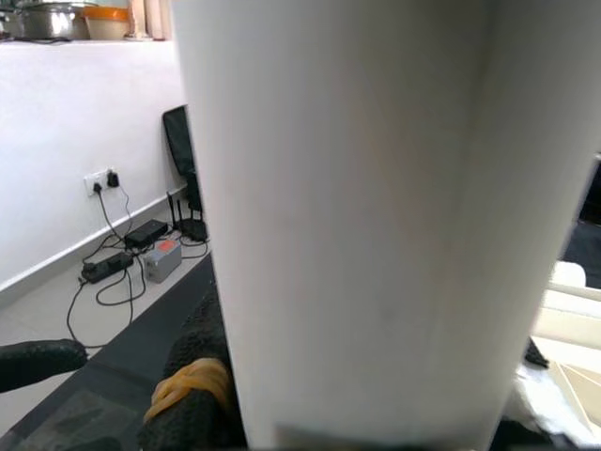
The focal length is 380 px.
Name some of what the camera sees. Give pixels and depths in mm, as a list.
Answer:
- leg (357, 216): 48 mm

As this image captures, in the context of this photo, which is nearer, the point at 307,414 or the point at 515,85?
the point at 515,85

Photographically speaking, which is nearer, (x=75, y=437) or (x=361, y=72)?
(x=361, y=72)

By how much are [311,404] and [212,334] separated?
0.024 meters

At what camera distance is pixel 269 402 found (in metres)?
0.064

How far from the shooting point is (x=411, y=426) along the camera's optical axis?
62mm

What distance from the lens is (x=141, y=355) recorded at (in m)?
0.360

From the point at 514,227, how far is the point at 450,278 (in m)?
0.010

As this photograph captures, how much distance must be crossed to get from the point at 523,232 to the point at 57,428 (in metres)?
0.366

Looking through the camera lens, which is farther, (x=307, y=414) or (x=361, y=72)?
(x=307, y=414)

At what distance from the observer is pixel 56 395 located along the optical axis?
318mm

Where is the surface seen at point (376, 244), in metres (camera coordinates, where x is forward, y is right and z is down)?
(0.049, 0.009, 0.003)

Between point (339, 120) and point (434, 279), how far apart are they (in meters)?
0.024

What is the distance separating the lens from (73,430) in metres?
0.294

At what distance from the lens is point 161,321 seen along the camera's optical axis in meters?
0.401

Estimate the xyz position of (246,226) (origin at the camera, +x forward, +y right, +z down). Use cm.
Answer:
(5.4, -0.8, 0.1)

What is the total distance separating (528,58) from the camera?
4.0 cm

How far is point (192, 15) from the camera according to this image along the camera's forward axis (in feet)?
0.154
